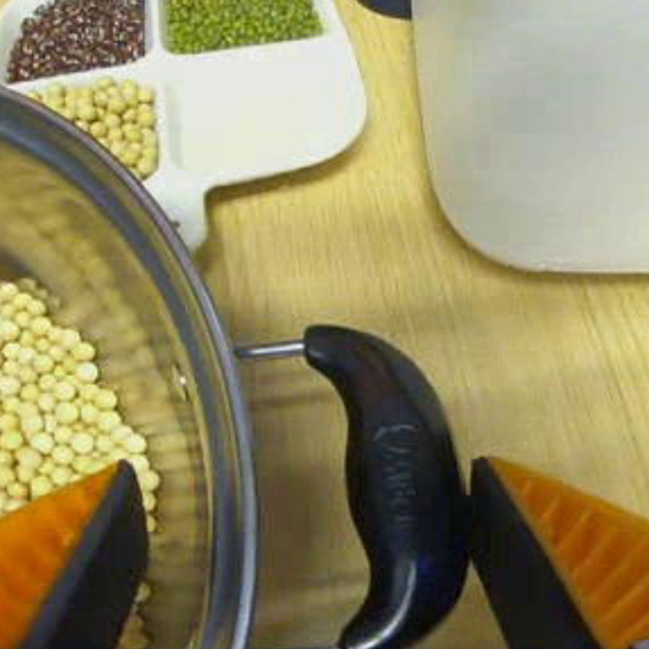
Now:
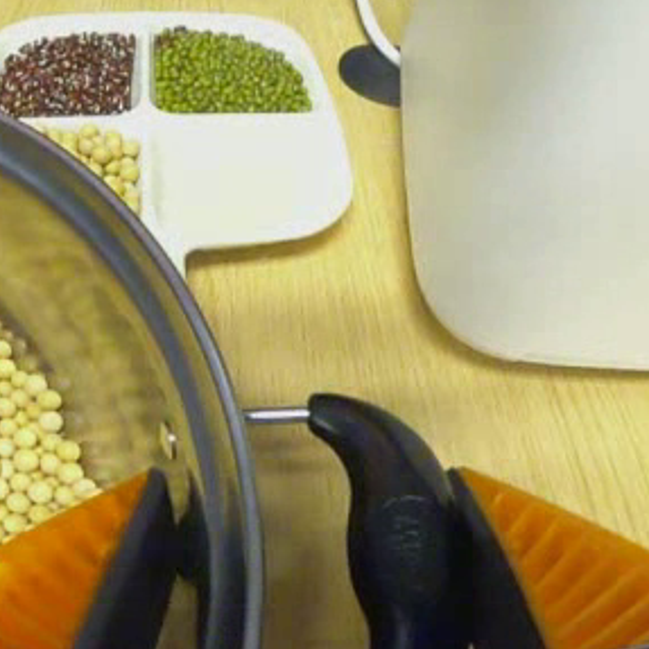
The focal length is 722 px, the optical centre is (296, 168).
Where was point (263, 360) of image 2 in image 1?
[289, 289]
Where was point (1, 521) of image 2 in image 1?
[49, 474]
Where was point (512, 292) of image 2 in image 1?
[527, 202]
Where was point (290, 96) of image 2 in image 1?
[301, 21]
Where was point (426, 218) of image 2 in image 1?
[439, 132]
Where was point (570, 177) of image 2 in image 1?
[567, 83]
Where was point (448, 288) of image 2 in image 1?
[465, 202]
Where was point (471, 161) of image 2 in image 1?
[472, 75]
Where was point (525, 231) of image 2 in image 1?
[532, 141]
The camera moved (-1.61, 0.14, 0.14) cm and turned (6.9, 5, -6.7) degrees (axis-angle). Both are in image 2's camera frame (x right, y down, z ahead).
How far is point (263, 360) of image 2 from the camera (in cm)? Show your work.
In image 1: (289, 289)
Lens distortion: too large to triangulate
Depth by eye ≈ 21.3 cm
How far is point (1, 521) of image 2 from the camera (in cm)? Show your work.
In image 1: (49, 474)
Lens distortion: too large to triangulate
Depth by eye ≈ 15.2 cm
